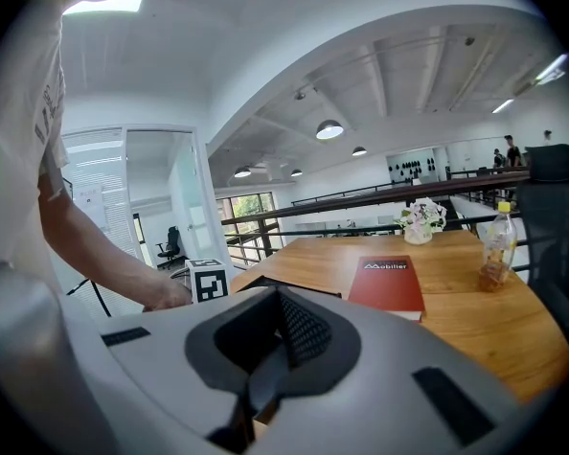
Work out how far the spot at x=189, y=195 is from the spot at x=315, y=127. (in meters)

4.99

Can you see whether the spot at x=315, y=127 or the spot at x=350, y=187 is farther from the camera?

spot at x=350, y=187

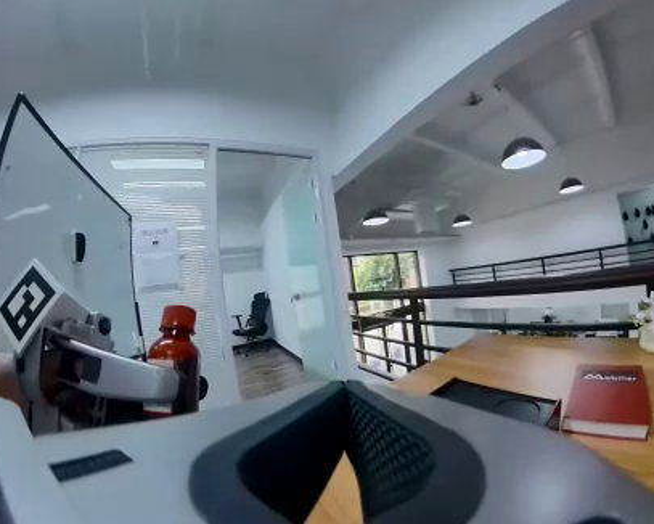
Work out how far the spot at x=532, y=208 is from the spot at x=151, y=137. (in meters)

7.77

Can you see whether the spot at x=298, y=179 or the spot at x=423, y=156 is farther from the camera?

spot at x=423, y=156

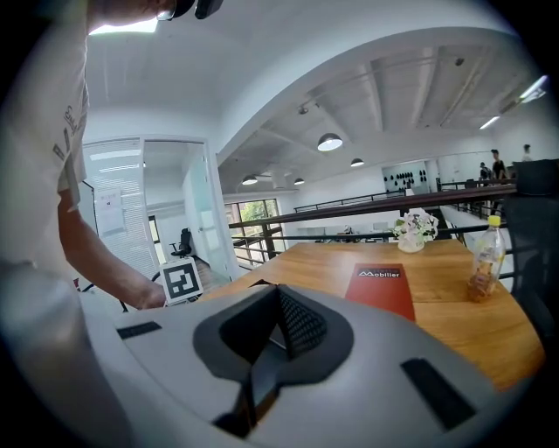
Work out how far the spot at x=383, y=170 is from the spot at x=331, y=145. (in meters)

5.22

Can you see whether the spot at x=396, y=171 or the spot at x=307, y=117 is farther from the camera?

spot at x=396, y=171

